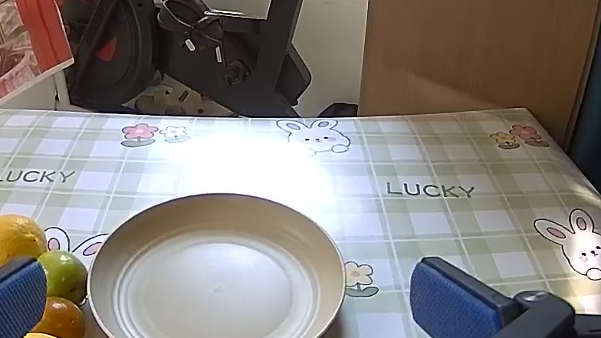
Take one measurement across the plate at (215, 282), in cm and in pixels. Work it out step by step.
Real span ~ 18.7 cm
Opposite edges: (88, 286), (345, 286)
Apparent span = 345 - 88 = 257 px
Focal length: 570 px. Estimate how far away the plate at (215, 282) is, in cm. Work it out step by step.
Depth = focal length * real span / apparent span = 570 * 18.7 / 257 = 41.5 cm
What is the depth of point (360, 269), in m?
0.439
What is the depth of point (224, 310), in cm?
40.4
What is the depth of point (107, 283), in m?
0.414
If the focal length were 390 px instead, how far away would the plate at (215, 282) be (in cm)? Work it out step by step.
Depth = focal length * real span / apparent span = 390 * 18.7 / 257 = 28.4 cm
